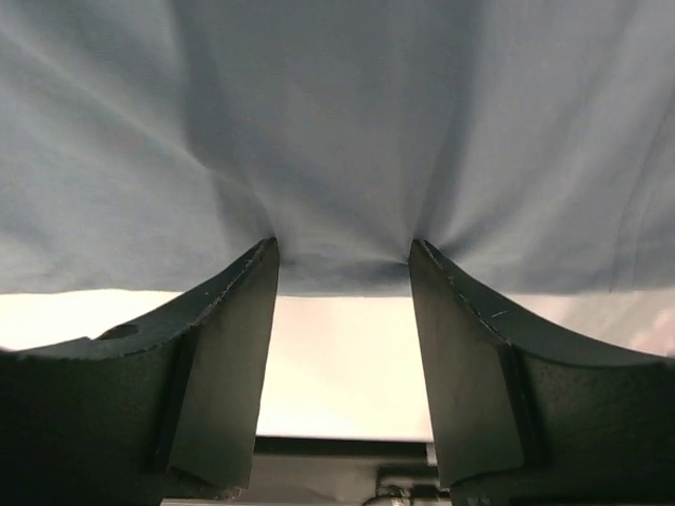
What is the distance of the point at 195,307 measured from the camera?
9.2 cm

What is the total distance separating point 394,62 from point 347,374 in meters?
0.161

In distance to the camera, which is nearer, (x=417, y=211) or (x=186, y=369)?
(x=186, y=369)

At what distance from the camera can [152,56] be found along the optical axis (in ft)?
0.377

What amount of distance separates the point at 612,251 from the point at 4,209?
23.5 centimetres

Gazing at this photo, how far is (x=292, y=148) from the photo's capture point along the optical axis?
0.128 metres

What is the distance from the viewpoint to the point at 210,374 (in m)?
0.085

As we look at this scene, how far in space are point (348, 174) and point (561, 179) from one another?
7.6 centimetres

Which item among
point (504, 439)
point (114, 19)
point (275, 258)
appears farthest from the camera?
point (275, 258)

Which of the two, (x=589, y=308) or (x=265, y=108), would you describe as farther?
(x=589, y=308)

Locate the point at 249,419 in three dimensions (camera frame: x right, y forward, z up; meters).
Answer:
(-0.026, 0.115, -0.050)

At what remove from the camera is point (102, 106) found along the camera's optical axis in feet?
0.412

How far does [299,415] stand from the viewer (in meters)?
0.246

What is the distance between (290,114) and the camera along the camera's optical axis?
123 millimetres

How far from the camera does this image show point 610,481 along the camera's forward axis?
0.145ft

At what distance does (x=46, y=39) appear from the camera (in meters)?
0.113

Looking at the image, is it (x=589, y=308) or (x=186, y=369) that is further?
(x=589, y=308)

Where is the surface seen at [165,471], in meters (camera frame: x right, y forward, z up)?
(-0.030, 0.067, -0.039)

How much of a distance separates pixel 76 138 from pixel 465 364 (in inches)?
5.36

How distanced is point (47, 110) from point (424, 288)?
132mm

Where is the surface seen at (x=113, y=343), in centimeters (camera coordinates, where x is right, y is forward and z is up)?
(-3.8, 6.8, -1.7)

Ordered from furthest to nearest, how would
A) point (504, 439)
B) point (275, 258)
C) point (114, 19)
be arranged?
point (275, 258) > point (114, 19) > point (504, 439)

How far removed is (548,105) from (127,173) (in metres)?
0.140
